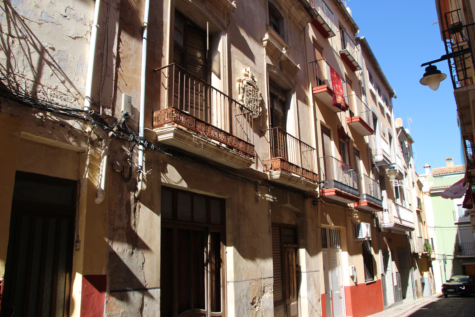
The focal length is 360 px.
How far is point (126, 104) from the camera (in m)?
5.25
